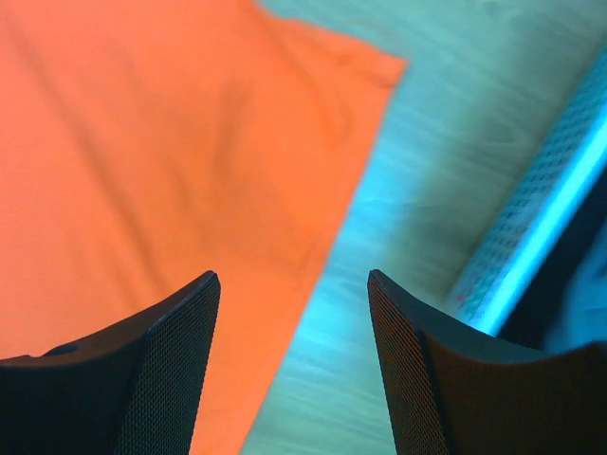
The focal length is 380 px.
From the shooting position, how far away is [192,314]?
0.114 meters

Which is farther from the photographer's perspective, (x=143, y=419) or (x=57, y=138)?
(x=57, y=138)

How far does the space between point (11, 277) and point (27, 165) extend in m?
0.090

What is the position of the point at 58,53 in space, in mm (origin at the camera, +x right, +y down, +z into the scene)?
(-174, -124, 261)

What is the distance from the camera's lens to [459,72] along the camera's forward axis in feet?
0.933

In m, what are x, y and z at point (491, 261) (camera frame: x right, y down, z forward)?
(0.134, 0.022, 0.267)

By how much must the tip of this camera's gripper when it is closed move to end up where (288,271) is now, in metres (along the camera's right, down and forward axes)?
(-0.008, 0.014, 0.157)

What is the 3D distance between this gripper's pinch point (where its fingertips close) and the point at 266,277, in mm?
160

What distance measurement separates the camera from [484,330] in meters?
0.222

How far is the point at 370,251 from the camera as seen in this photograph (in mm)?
308

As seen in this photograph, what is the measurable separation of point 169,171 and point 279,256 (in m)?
0.107

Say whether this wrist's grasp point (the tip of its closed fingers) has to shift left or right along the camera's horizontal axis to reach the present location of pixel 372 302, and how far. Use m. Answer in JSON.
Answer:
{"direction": "right", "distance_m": 0.031}

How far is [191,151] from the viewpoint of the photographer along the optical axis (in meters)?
0.281

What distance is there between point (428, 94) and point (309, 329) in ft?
0.693

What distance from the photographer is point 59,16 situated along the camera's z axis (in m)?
0.256

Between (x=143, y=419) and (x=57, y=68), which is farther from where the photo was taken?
(x=57, y=68)

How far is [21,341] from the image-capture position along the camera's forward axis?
301 mm

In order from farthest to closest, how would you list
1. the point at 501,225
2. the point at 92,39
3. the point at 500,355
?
the point at 501,225, the point at 92,39, the point at 500,355

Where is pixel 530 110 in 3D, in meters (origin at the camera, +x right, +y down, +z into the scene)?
(0.179, -0.095, 0.294)

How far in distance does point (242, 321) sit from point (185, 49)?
213 mm

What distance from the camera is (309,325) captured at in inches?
12.48

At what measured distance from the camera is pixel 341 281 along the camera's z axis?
1.021 feet

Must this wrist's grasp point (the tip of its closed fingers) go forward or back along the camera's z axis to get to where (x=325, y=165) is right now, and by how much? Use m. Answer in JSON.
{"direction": "forward", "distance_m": 0.142}

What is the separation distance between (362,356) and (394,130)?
0.192 meters

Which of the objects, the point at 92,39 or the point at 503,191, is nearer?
the point at 92,39

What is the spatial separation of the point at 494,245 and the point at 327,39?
0.197m

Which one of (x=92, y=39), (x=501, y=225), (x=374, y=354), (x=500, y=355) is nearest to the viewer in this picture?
(x=500, y=355)
